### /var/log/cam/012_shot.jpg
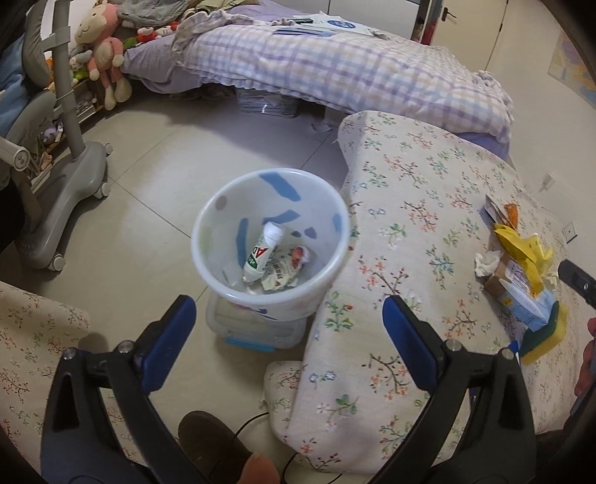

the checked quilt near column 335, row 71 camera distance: 47.7 cm.
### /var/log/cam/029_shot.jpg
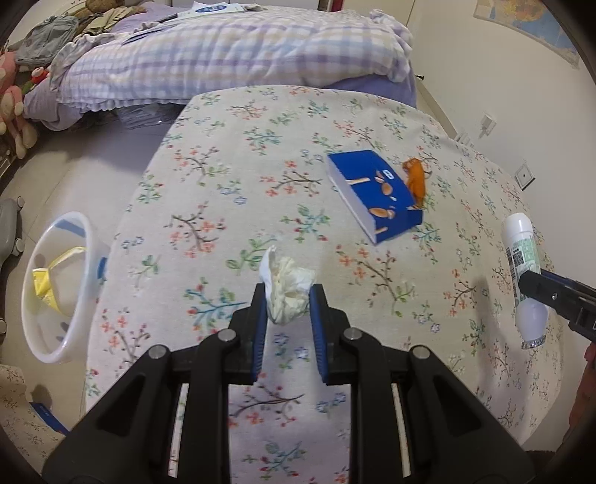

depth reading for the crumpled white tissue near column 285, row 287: 12.1 cm.
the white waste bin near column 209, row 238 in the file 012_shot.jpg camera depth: 28.3 cm.
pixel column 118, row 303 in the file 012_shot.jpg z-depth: 46.2 cm.
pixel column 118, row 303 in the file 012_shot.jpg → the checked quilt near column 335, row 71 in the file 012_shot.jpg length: 83.3 cm.
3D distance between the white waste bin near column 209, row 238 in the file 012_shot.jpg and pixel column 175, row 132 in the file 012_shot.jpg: 80.7 cm.
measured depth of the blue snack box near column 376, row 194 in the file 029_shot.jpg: 20.6 cm.
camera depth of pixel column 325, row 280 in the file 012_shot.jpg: 21.5 cm.
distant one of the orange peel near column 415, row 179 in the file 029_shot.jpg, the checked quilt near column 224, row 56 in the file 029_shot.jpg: The checked quilt.
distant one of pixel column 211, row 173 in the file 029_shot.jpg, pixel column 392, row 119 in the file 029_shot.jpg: Pixel column 392, row 119 in the file 029_shot.jpg.
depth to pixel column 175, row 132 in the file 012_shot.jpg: 83.1 cm.
